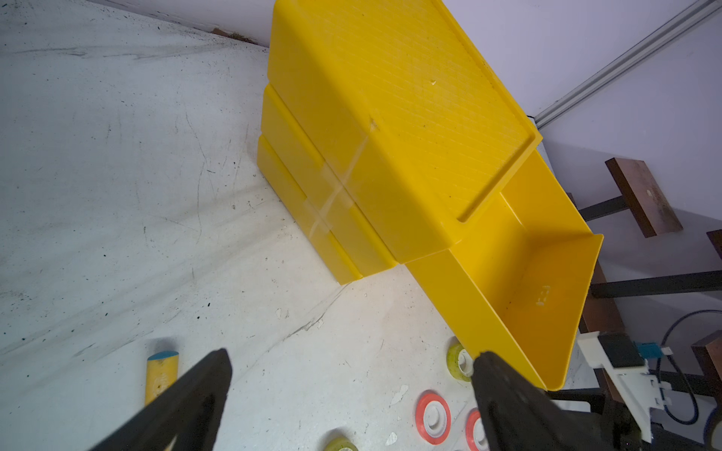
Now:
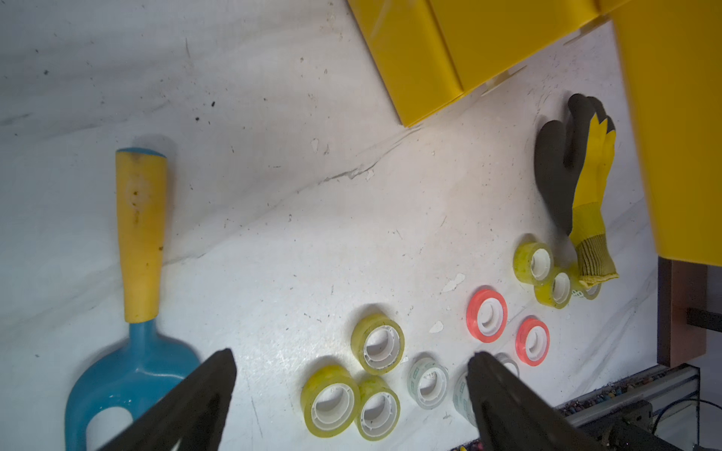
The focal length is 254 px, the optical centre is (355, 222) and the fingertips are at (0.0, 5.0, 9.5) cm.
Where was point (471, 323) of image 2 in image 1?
[420, 428]
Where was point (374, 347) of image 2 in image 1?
out of view
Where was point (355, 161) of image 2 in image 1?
[308, 317]
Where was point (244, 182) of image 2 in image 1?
[229, 354]
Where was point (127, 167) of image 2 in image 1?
[154, 370]
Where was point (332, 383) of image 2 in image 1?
out of view
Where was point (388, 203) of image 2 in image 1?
[336, 341]
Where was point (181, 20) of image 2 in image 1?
[190, 258]
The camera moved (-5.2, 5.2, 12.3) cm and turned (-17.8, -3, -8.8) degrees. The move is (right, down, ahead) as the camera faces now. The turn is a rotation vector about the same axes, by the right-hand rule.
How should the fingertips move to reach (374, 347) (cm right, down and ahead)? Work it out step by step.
Match in image 1: out of view, so can't triangulate
Estimated depth ≈ 23.9 cm
Right of the camera ≈ 1.8 cm
Down from the camera ≈ 11.1 cm
Offset = (right, down, depth) - fingertips = (1.8, 11.1, 23.9) - (0.0, 5.0, 9.5) = (1.8, 6.1, 14.4) cm
Between the fingers? no
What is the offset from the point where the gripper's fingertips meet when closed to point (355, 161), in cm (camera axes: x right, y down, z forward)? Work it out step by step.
Match in image 1: (308, 317)
Lens distortion: small, but non-square pixels can throw off triangulation
Estimated depth ≈ 23.2 cm
Right of the camera ≈ 0.0 cm
Down from the camera ≈ -5.2 cm
Offset = (right, down, depth) - fingertips = (0.0, -5.2, 23.2) - (0.0, 5.0, 9.5) = (0.0, -10.2, 13.7) cm
Between the fingers? no
